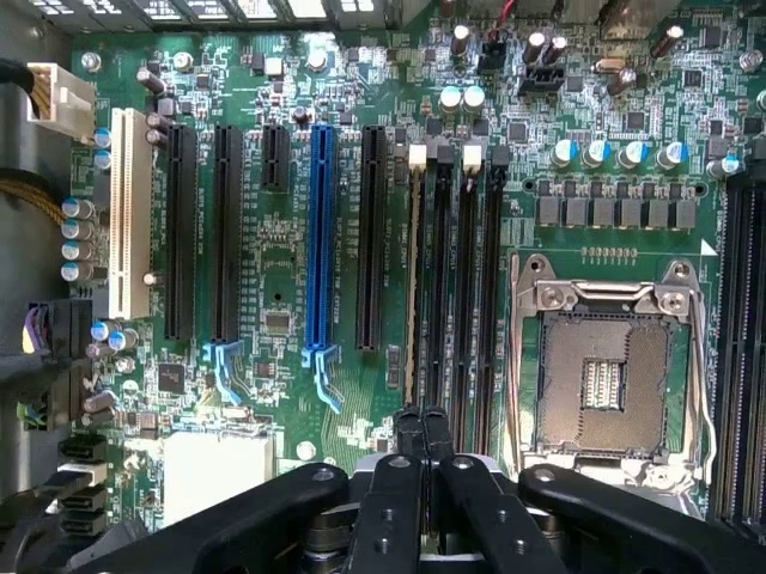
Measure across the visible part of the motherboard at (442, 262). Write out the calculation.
Real size ≈ 27.1 cm
Endpoints: (62, 272), (722, 255)
Apparent size = √((722 - 62)² + (272 - 255)²) = 660 px
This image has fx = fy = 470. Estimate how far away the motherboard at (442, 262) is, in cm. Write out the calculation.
Depth = focal length · real size / apparent size = 470 · 27.1 / 660 = 19.3 cm
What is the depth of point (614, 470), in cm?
18.8
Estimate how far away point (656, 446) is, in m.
0.187
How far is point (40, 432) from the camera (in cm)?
20.2
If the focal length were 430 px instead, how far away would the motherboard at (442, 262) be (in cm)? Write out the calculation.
Depth = focal length · real size / apparent size = 430 · 27.1 / 660 = 17.7 cm
